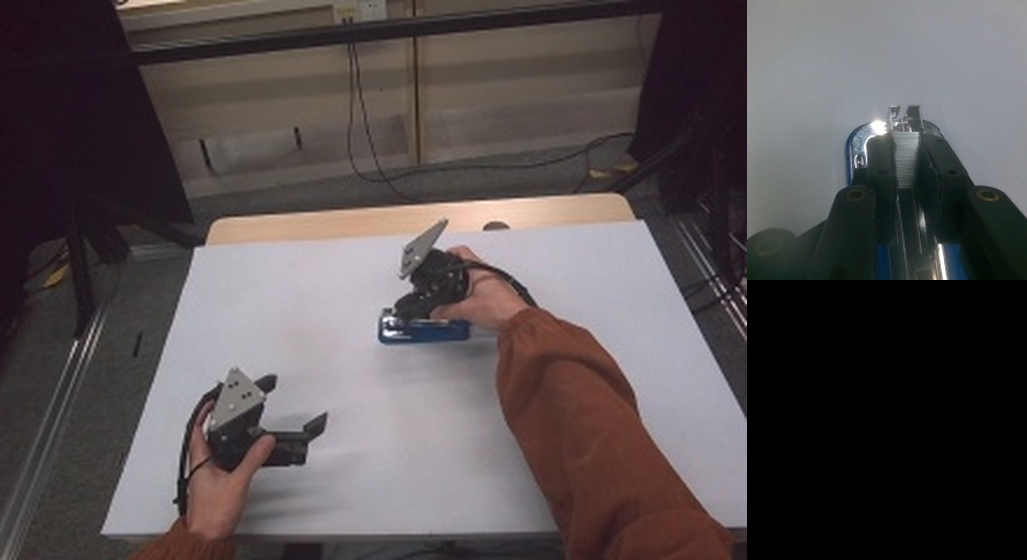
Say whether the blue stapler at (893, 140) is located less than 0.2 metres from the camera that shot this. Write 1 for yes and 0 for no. 1
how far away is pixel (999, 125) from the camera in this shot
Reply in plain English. The depth is 0.163 metres.
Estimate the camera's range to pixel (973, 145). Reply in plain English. 0.156 metres from the camera.
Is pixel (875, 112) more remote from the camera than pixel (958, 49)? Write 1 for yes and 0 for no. 0
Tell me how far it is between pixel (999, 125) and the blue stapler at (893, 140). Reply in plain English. 0.099 metres or so.
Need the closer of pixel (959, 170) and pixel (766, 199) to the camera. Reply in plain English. I'd say pixel (959, 170).
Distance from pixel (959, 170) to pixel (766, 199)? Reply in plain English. Close to 0.107 metres.
